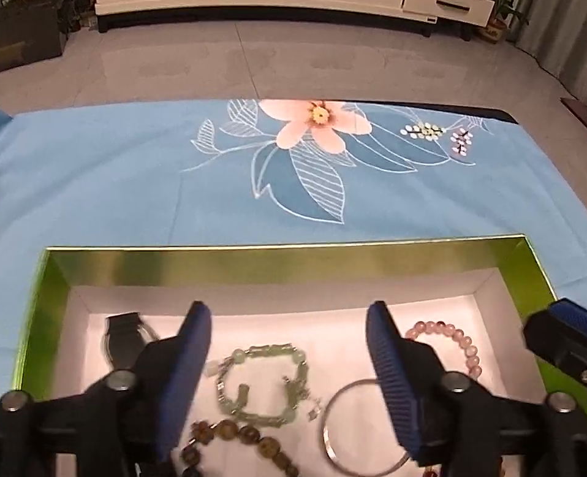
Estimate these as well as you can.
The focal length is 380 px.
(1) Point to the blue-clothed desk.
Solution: <140, 167>
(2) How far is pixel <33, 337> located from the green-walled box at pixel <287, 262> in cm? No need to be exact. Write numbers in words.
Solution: Thirteen centimetres
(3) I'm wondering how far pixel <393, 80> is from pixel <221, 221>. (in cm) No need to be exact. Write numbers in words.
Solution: One hundred thirty-five centimetres
